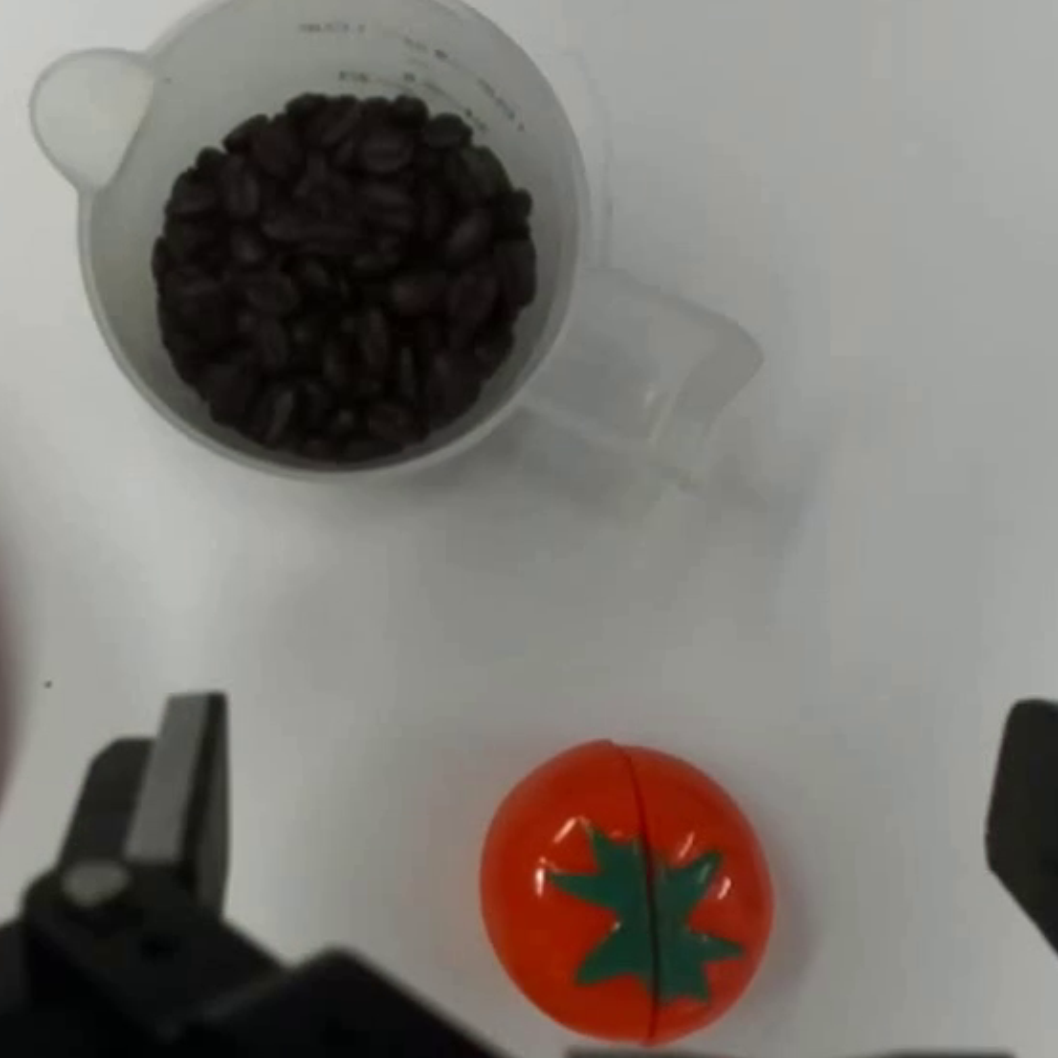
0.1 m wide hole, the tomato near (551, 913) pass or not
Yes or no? yes
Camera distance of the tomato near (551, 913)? 27.1 cm
